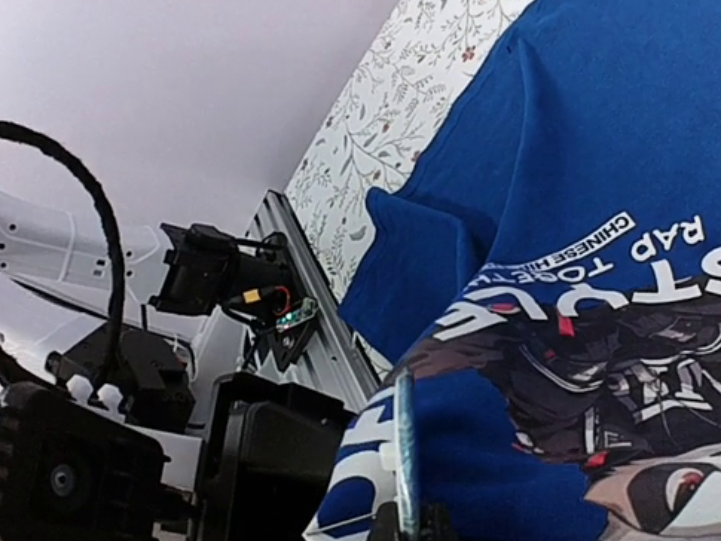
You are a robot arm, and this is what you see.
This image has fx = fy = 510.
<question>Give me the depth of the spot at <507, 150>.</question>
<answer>Approx. 0.327 meters</answer>
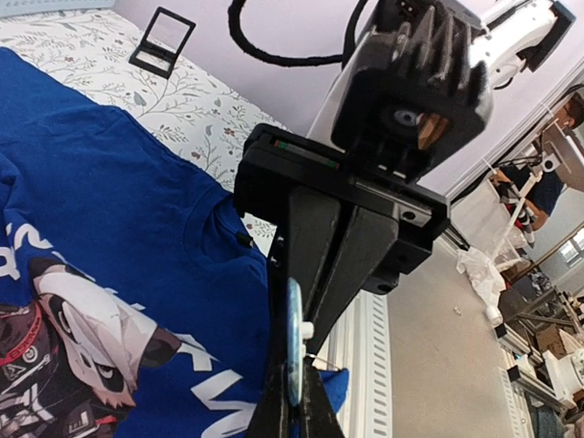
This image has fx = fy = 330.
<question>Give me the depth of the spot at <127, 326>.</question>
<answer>Approx. 0.140 meters</answer>
